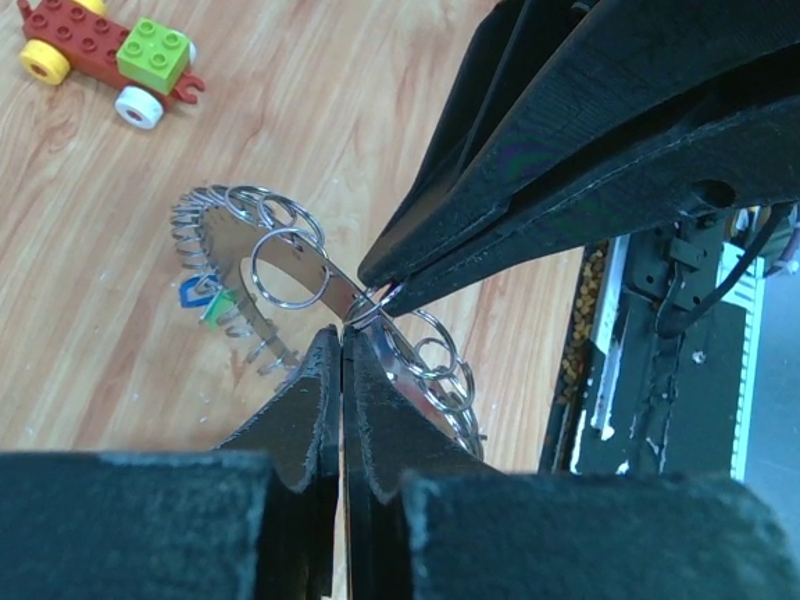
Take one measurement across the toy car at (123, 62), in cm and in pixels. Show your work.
Real size ~ 11.8 cm
Edges: (21, 13), (196, 98)
Apparent size = sqrt((196 - 21)**2 + (98 - 13)**2) = 195 px
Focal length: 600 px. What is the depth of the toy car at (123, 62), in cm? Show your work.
Distance from the camera = focal length * real size / apparent size = 600 * 11.8 / 195 = 36.3 cm
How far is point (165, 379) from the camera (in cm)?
35.0
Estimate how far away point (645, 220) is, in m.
0.113
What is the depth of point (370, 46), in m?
0.446
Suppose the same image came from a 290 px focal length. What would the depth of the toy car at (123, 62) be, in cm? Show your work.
Distance from the camera = focal length * real size / apparent size = 290 * 11.8 / 195 = 17.5 cm
